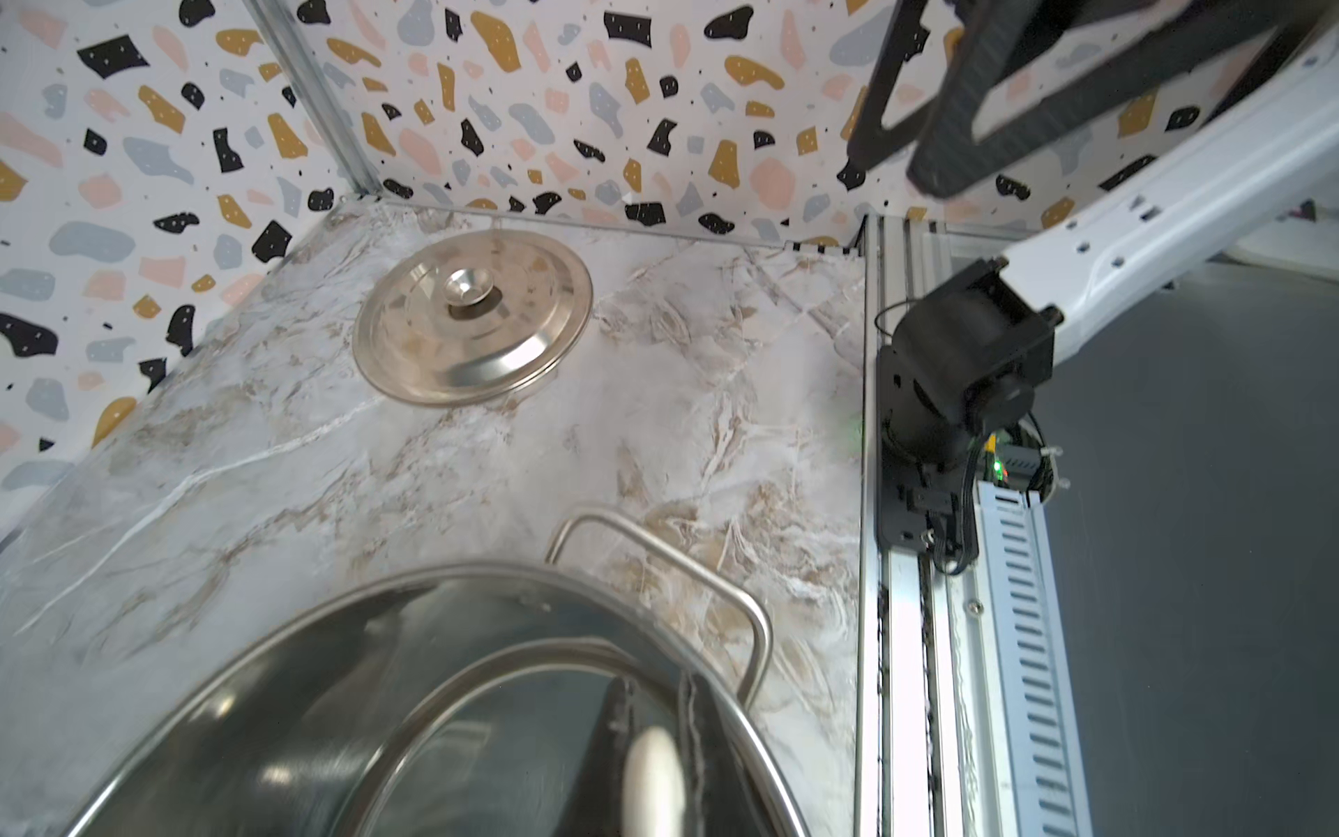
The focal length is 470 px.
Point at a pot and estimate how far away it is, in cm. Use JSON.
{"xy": [406, 713], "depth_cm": 28.8}
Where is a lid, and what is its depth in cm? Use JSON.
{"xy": [476, 312], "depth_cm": 49.4}
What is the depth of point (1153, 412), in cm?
41.9
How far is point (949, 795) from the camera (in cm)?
28.3
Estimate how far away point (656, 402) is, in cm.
44.7
